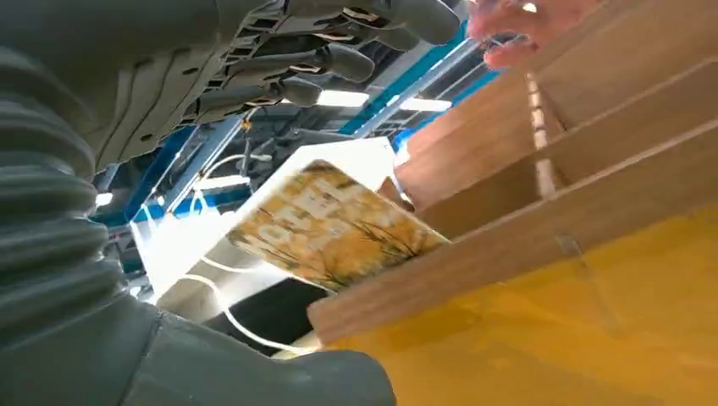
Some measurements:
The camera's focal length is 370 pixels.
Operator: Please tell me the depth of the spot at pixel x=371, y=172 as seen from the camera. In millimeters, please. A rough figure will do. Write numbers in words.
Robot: five hundred forty-eight millimetres
